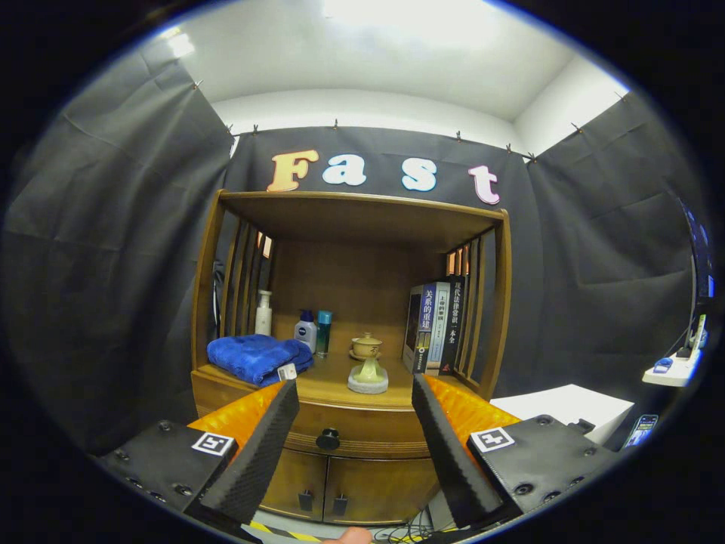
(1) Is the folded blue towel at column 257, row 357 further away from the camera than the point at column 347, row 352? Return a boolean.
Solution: False
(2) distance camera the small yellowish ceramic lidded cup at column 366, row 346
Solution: 61.4 cm
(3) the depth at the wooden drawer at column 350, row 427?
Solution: 32.5 cm
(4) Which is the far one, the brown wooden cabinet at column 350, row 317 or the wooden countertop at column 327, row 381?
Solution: The brown wooden cabinet
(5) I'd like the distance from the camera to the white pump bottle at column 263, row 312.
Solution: 62.1 cm
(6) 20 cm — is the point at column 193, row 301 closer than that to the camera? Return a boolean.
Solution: False
